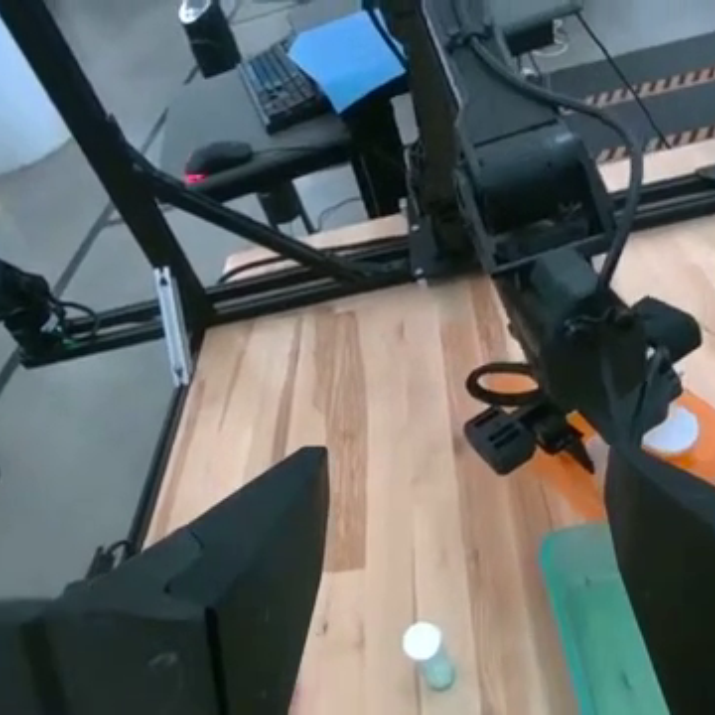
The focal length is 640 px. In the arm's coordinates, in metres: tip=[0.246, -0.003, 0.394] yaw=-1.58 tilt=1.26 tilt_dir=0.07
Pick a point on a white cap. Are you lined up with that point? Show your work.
White cap: at (424, 636)
Spot straight below the gripper: below the picture
Offset right in the picture ≈ -0.079 m
Offset up in the picture ≈ 0.149 m
Picture right, in the arm's axes = (cos(yaw), sin(yaw)) = (cos(-1.58), sin(-1.58)) = (-0.009, -1.000)
Picture up, in the arm's axes = (-sin(yaw), cos(yaw)) = (1.000, -0.009)
Move = offset right × picture right + offset up × picture up = -0.079 × (-0.009, -1.000) + 0.149 × (1.000, -0.009) = (0.150, 0.078) m
Target = tip + move = (0.246, -0.003) + (0.150, 0.078) = (0.396, 0.075) m
Distance to move = √(0.150² + 0.078²) = 0.169 m
Lined up (within 0.02 m)? 0.169 ≥ 0.02, so no
